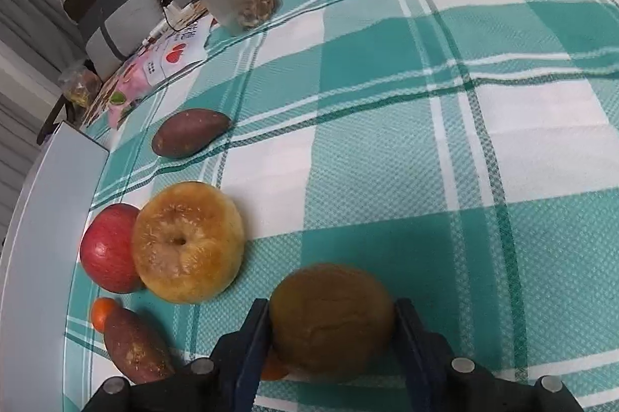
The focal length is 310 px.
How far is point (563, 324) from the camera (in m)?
0.09
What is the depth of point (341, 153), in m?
0.17
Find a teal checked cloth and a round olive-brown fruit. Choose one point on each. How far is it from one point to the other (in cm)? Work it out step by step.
Teal checked cloth: at (508, 144), depth ≈ 13.1 cm
Round olive-brown fruit: at (330, 312), depth ≈ 9.8 cm
Offset across the image ≈ 11.2 cm
Depth offset = 13.1 - 9.8 = 3.3 cm
Distance = sqrt(offset across the image^2 + depth offset^2) = sqrt(11.2^2 + 3.3^2) = 11.7 cm
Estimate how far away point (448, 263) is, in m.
0.13
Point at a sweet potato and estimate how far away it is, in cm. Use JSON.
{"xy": [187, 130], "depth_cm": 22.0}
